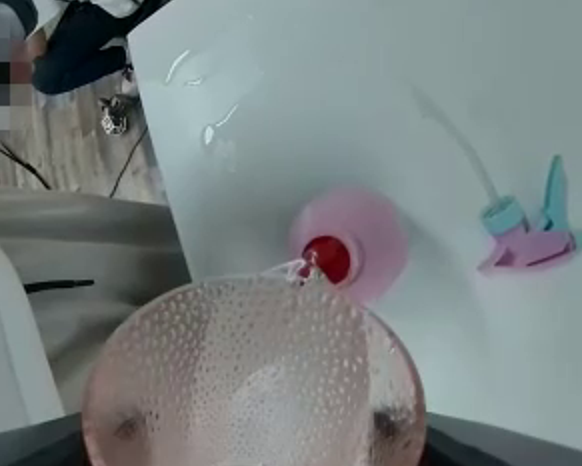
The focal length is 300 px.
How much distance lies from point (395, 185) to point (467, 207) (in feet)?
0.21

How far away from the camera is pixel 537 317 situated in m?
0.22

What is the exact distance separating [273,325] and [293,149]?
22.0cm

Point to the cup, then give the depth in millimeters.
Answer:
[253,399], 83 millimeters

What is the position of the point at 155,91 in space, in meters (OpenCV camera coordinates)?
(-0.155, -0.170, 0.321)

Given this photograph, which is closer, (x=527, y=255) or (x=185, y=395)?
(x=185, y=395)

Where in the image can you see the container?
[381, 237]

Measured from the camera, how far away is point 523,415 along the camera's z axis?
0.727 feet

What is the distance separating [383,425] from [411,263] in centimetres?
20.1

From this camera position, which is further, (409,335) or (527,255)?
(409,335)

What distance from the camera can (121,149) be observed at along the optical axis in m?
1.31

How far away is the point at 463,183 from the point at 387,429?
0.23 m

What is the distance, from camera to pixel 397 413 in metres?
0.07

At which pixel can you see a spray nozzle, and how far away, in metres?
(535, 231), 0.208 metres

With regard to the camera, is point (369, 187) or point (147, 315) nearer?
point (147, 315)

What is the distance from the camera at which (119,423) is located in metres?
0.06

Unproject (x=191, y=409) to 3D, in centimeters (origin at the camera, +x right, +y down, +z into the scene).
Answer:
(-3.0, 5.3, 7.9)

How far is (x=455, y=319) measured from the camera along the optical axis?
0.796ft

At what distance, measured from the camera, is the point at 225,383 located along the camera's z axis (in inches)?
3.28

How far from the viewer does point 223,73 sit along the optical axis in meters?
0.30
